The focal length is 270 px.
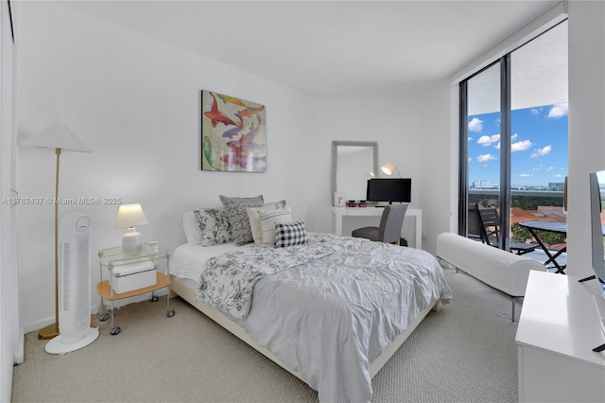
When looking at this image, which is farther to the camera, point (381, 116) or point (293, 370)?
point (381, 116)

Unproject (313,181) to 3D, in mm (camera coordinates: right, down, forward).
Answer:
(186, -347, 4625)

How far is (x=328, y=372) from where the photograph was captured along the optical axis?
1328mm

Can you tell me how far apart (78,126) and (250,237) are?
5.94 ft

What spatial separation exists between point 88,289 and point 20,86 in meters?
1.66

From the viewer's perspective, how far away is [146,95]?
9.04ft

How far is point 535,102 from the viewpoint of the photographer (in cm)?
311

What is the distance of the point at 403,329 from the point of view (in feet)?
5.78

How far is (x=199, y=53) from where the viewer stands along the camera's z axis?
3.14 m

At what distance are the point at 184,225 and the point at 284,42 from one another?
2.22 m

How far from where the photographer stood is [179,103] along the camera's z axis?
118 inches

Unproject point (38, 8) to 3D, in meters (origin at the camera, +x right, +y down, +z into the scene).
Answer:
(-2.11, -1.54, 2.17)

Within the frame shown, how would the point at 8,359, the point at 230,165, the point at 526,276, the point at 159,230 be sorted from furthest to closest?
1. the point at 230,165
2. the point at 159,230
3. the point at 526,276
4. the point at 8,359

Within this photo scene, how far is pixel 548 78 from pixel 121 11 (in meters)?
4.48

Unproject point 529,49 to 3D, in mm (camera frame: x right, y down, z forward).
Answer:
(2420, -1615, 2881)

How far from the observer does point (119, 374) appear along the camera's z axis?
1.70m

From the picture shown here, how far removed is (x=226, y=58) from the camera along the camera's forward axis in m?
3.26

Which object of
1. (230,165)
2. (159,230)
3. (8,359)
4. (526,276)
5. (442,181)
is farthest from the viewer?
(442,181)

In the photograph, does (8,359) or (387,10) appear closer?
(8,359)

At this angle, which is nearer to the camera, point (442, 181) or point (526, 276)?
point (526, 276)

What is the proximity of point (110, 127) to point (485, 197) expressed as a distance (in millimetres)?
4327

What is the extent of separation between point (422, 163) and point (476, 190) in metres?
1.11

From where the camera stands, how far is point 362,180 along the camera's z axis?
4664mm
